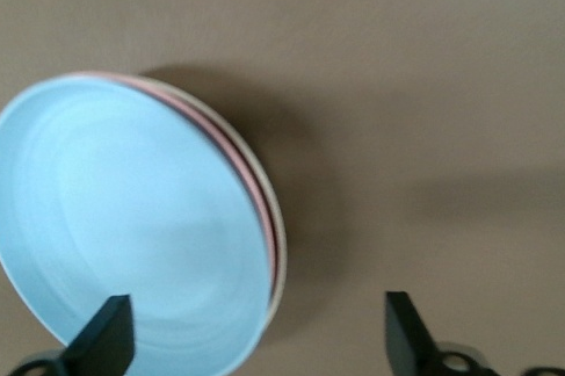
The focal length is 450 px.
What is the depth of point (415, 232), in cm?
26.2
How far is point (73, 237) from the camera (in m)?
0.30
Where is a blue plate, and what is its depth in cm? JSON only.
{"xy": [113, 199], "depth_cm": 28.7}
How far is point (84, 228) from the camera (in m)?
0.30
